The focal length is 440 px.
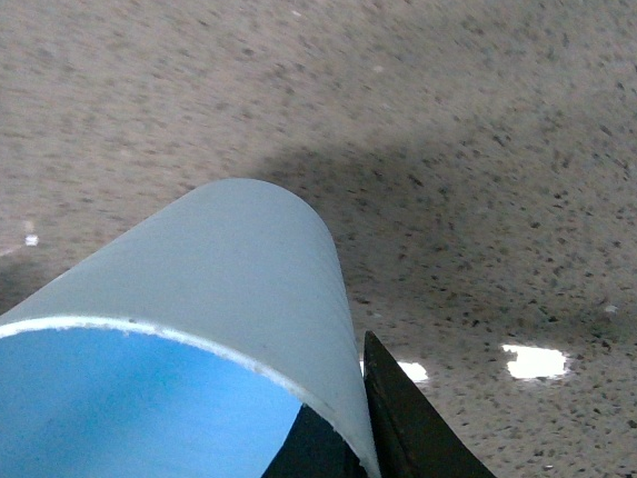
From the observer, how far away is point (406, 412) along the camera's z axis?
0.072 metres

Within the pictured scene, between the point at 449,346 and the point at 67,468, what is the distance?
0.402 ft

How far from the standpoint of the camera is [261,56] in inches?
6.96

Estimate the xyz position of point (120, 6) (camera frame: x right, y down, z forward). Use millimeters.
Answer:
(-88, -103, 193)

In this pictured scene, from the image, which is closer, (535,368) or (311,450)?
(311,450)

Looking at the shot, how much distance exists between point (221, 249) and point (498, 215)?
109 mm

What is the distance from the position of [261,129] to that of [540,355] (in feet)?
0.433

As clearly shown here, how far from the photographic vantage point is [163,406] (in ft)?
0.406

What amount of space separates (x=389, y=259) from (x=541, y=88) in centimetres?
7.8

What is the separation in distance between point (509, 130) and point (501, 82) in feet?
0.055

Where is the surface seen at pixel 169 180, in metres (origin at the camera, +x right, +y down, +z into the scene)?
(-0.064, -0.025, 0.188)

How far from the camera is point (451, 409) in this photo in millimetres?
160

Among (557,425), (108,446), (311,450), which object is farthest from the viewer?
(557,425)

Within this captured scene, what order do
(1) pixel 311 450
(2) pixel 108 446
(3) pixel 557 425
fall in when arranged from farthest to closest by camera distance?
(3) pixel 557 425 > (2) pixel 108 446 > (1) pixel 311 450

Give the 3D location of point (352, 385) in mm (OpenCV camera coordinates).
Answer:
(6, 25, 74)

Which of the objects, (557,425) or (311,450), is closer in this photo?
(311,450)

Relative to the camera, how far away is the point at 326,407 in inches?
2.41

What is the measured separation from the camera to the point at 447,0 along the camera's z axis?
15.9cm

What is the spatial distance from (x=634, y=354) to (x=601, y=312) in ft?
0.053

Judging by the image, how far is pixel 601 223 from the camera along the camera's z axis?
0.485 feet

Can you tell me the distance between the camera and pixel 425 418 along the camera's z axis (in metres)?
0.072

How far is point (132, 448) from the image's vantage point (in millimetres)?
110
